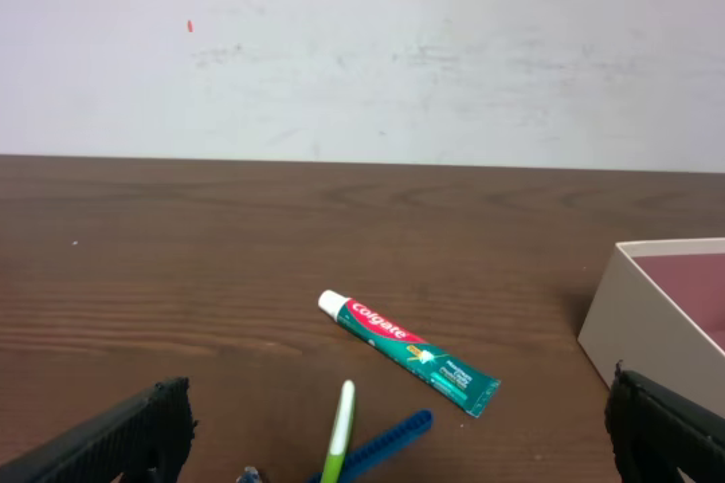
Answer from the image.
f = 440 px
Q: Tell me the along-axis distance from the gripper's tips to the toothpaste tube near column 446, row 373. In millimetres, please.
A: 151
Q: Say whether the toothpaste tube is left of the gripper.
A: No
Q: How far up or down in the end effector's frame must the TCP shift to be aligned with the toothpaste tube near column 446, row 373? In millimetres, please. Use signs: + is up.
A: -133
